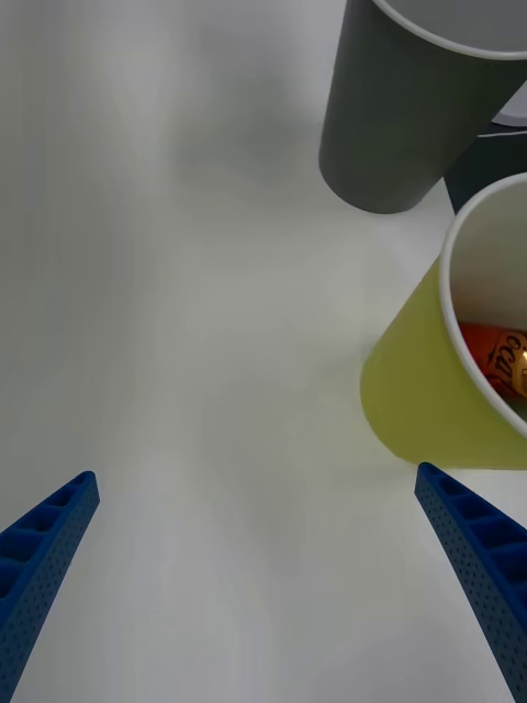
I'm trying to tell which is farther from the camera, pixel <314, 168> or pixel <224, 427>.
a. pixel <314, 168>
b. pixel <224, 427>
a
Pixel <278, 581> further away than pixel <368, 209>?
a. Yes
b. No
b
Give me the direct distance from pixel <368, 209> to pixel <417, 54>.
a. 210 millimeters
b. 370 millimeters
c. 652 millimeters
a
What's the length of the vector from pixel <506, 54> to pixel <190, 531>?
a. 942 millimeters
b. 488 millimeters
b
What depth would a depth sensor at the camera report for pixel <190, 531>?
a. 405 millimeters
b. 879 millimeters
a
